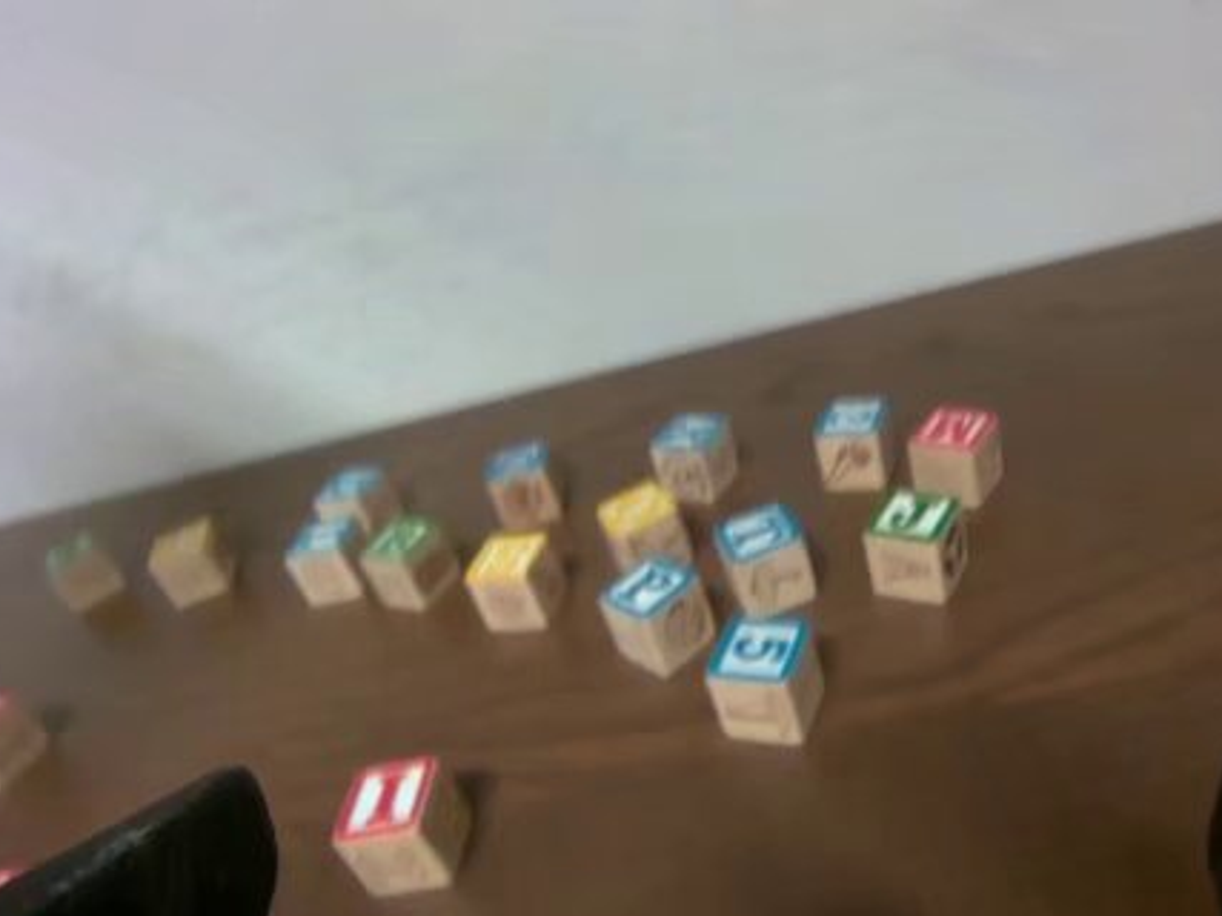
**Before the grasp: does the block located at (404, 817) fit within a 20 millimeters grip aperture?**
no

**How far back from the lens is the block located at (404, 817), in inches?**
Estimated at 11.5 inches.

